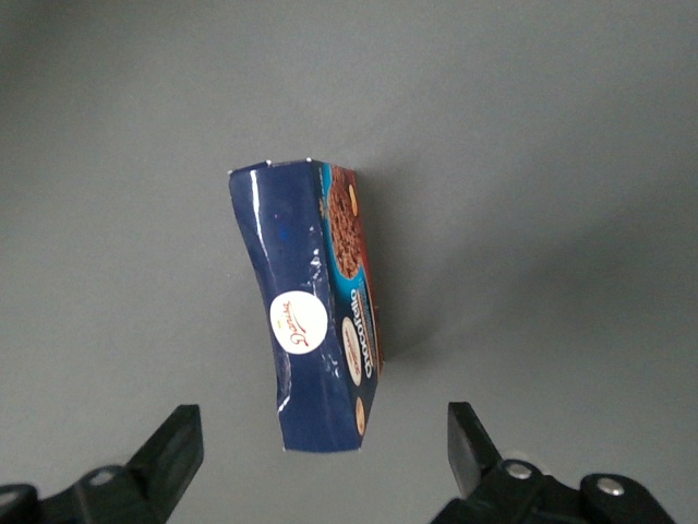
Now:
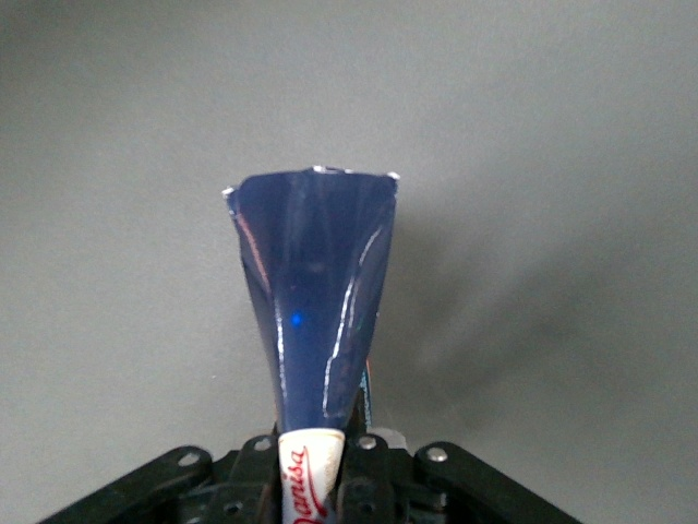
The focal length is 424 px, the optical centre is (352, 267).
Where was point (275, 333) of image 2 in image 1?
moved
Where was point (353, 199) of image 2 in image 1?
moved
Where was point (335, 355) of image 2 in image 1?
moved
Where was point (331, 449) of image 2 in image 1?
moved
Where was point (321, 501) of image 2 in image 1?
moved
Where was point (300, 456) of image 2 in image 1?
moved
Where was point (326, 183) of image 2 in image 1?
moved
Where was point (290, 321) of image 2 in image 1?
moved
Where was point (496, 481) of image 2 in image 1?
on the gripper
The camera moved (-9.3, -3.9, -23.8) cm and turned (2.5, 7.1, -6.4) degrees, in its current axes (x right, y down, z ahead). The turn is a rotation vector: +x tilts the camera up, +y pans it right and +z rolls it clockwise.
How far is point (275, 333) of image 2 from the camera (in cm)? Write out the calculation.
Same point in image 1: it moved, so can't triangulate
Estimated depth: about 11.7 cm
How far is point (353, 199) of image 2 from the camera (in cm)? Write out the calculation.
Same point in image 1: it moved, so can't triangulate
Estimated depth: about 12.4 cm
